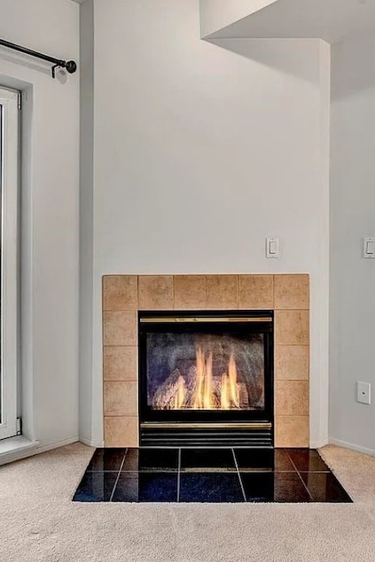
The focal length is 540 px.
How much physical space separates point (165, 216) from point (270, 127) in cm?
80

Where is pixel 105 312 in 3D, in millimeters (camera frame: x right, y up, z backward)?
(-481, -184, -3147)

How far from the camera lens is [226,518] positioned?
231 centimetres

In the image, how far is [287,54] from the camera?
3119 mm

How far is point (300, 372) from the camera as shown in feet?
10.4

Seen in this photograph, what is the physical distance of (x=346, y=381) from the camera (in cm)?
318

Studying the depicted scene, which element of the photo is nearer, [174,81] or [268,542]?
[268,542]

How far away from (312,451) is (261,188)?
153 cm

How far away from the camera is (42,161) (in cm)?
303

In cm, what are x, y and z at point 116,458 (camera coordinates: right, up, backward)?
(-39, -97, -299)

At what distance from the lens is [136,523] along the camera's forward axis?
2258 mm

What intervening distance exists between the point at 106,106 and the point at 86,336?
135 centimetres

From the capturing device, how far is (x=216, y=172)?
3.14 metres

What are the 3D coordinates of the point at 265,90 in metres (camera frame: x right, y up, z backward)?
(0.45, 1.11, -3.12)

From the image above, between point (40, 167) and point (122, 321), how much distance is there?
998 millimetres

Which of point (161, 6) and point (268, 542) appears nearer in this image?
point (268, 542)

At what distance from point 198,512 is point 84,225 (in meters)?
1.69

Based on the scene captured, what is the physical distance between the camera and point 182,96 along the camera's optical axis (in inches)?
123

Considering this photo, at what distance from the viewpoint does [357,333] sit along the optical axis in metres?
3.10

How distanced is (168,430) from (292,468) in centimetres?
74
